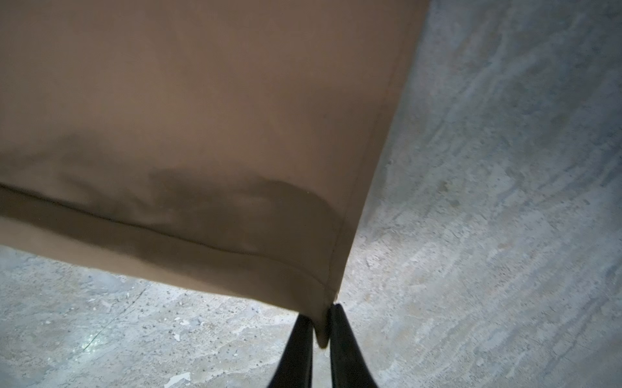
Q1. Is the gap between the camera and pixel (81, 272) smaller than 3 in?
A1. No

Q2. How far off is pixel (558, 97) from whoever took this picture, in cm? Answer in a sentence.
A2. Seen from the camera, pixel (558, 97) lies at a depth of 12.3 cm.

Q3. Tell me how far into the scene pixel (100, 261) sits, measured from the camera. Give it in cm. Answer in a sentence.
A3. In camera coordinates, pixel (100, 261) has a depth of 12.7 cm.

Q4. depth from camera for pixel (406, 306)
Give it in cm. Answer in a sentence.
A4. Relative to the camera, pixel (406, 306) sits at a depth of 15.2 cm.

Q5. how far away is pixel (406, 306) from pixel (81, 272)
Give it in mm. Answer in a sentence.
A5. Pixel (81, 272) and pixel (406, 306) sit about 206 mm from each other.

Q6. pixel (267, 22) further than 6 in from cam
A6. No

